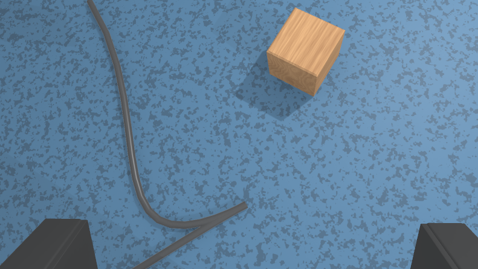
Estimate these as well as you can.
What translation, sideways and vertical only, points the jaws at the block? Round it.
right 4 cm / up 2 cm
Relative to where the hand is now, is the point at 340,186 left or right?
right
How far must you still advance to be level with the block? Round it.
~18 cm
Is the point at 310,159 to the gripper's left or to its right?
right
